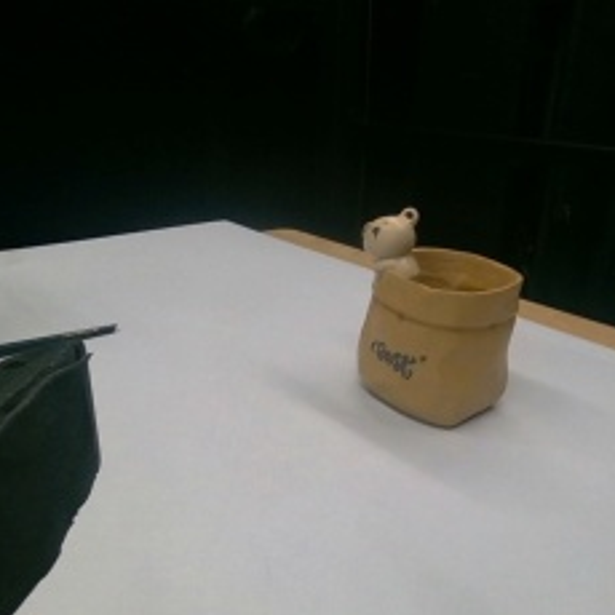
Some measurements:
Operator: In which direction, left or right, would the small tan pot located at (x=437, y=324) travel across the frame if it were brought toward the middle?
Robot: left
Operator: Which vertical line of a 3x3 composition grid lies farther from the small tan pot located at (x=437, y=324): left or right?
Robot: left
